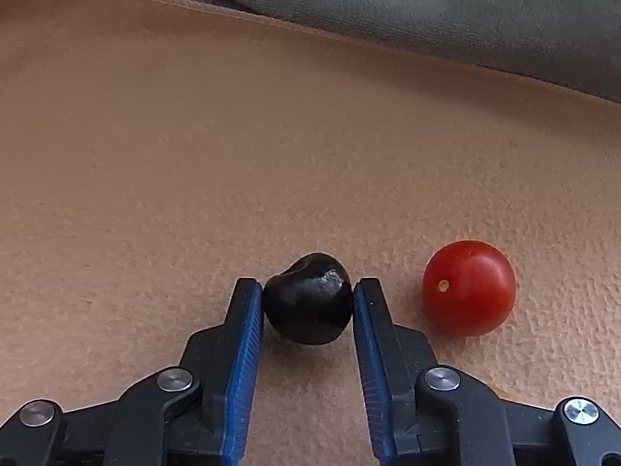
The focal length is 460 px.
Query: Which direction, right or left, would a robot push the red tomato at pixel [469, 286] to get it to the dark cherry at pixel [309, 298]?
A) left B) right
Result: A)
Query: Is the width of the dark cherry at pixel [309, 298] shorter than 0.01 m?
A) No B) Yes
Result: A)
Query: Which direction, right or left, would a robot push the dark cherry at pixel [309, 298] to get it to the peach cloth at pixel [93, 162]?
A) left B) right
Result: A)
